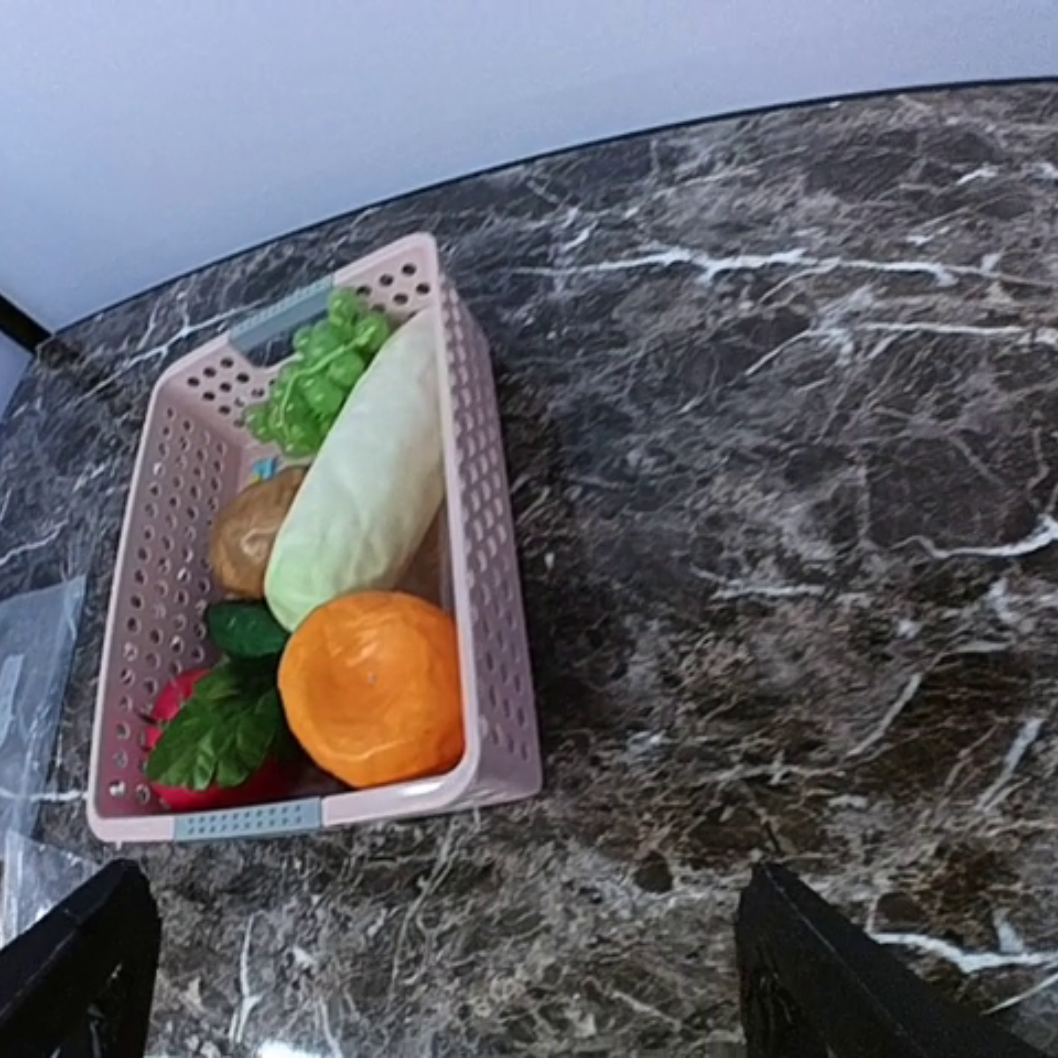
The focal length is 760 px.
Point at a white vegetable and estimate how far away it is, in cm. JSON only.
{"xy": [369, 497], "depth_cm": 33.0}
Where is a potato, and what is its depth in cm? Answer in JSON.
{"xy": [247, 523], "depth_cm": 38.6}
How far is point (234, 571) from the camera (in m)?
0.393
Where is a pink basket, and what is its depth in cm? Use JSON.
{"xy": [197, 452], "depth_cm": 47.0}
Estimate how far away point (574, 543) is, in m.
0.357
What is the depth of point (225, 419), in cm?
49.1
